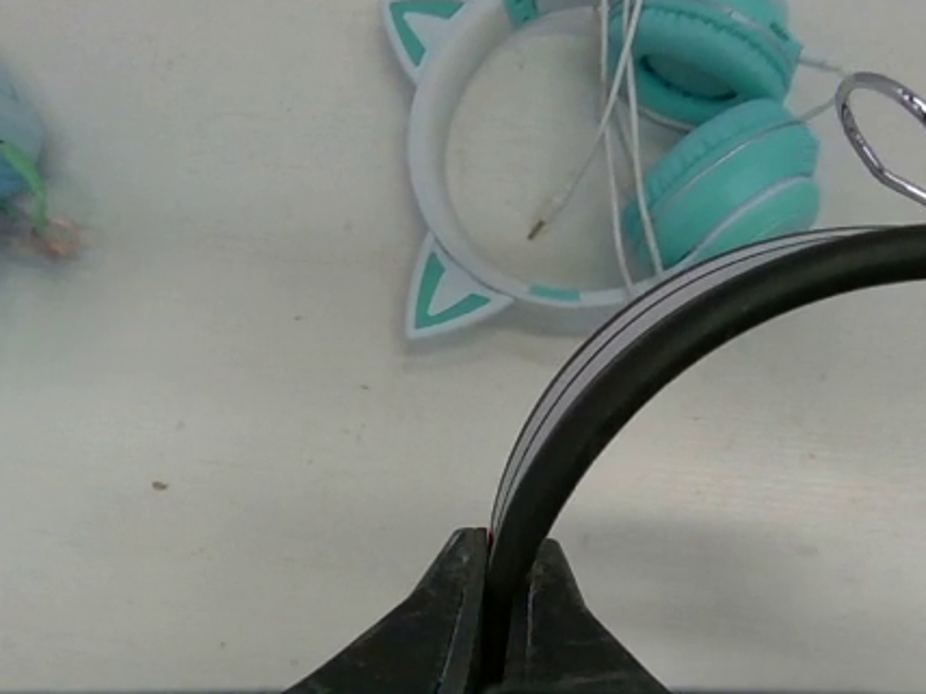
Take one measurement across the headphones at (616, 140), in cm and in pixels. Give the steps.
Physical size ≈ 17.4 cm
Endpoints: (406, 161), (798, 123)
Size in pixels = sqrt((798 - 406)^2 + (161 - 123)^2) = 394 px
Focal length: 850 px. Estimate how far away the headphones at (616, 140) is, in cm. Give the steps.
Distance = focal length * physical size / size in pixels = 850 * 17.4 / 394 = 37.5 cm
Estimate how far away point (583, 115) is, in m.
0.42
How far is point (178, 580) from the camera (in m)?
0.39
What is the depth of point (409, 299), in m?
0.39
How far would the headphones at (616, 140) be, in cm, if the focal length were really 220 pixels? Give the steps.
Distance = focal length * physical size / size in pixels = 220 * 17.4 / 394 = 9.7 cm
